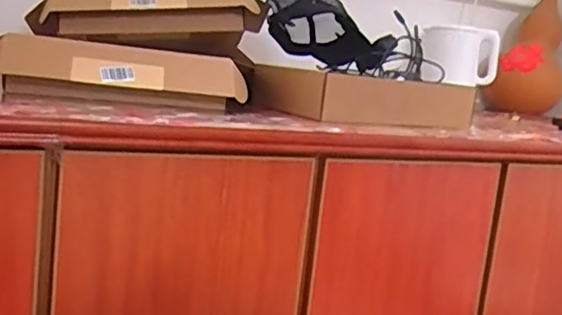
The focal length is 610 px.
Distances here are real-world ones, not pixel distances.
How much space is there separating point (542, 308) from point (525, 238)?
0.131 m

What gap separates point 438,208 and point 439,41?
0.637 metres

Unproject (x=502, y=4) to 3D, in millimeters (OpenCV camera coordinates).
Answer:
(586, -405, 1611)

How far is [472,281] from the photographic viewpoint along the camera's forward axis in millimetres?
1060

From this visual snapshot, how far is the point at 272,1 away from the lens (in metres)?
1.152

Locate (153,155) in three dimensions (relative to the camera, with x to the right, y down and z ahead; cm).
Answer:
(-17.1, -0.3, 80.8)

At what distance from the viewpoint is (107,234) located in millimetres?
798

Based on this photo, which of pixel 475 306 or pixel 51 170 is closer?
pixel 51 170

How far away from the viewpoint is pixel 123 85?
919 millimetres

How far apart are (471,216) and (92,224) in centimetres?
62.5

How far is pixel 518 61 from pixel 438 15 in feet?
0.845

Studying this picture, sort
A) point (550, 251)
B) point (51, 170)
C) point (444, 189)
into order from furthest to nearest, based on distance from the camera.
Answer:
point (550, 251) → point (444, 189) → point (51, 170)

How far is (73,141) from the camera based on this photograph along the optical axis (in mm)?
753

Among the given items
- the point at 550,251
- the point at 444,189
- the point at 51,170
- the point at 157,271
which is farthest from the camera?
the point at 550,251

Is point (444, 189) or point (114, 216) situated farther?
point (444, 189)

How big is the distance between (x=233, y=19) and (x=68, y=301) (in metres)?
0.593

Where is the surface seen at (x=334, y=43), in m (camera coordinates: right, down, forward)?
(0.108, -0.229, 1.215)

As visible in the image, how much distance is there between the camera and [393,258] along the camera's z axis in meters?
0.994

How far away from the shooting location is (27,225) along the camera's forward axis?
753 millimetres

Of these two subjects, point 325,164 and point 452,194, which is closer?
point 325,164

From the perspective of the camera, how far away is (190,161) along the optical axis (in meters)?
0.828

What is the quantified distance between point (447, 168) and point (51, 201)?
622 millimetres

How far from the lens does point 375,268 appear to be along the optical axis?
3.219ft
